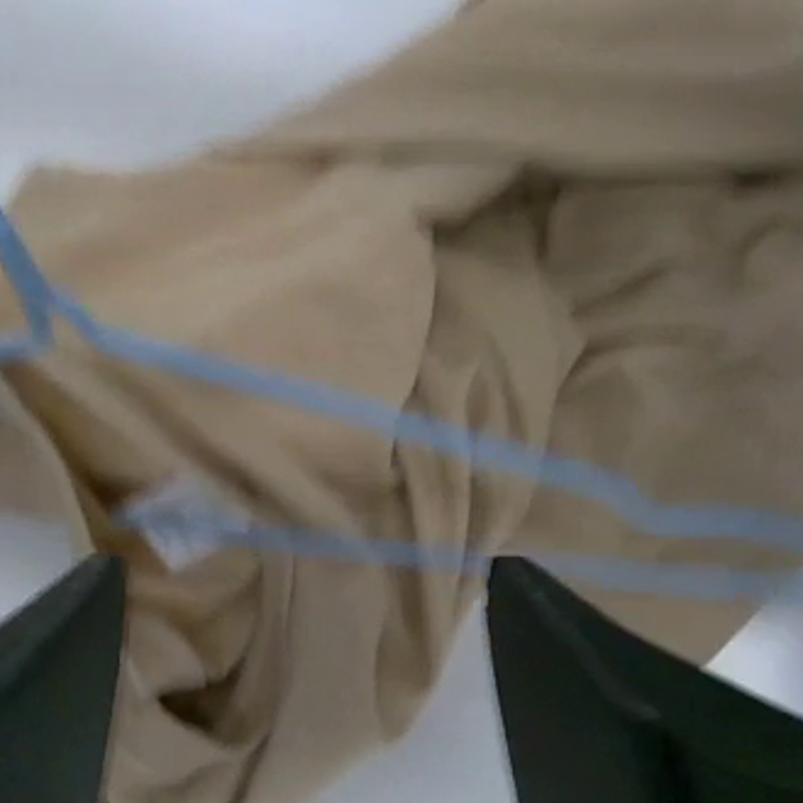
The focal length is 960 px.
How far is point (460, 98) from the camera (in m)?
0.33
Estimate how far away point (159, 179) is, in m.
0.36
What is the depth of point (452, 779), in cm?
33.4
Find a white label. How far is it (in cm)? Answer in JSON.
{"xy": [184, 523], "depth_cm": 32.3}
